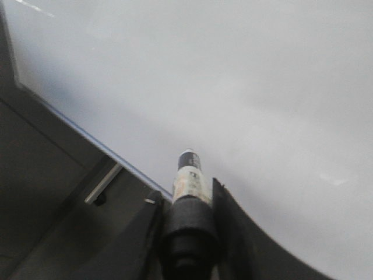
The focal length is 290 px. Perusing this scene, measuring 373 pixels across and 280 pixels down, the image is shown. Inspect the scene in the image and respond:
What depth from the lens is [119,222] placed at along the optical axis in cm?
120.0

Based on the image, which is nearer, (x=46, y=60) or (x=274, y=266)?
(x=274, y=266)

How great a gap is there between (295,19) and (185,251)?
231 millimetres

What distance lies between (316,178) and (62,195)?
111.0cm

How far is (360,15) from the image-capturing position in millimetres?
213

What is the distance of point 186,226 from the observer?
0.08 meters

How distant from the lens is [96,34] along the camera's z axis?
0.43m

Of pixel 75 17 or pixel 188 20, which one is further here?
pixel 75 17

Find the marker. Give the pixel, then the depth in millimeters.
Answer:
(188, 186), 114 millimeters

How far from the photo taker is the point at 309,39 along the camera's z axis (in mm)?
242

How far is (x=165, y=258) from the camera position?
0.225 ft

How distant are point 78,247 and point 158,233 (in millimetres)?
1254

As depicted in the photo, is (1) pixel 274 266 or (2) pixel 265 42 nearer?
(1) pixel 274 266

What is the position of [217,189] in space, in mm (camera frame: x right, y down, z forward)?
(13, 22, 111)

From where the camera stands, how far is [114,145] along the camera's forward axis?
531mm

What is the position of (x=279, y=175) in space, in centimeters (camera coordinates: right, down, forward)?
(10.4, 4.6, 31.5)

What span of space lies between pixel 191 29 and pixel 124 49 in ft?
0.42

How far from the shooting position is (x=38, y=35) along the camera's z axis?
55.0 centimetres
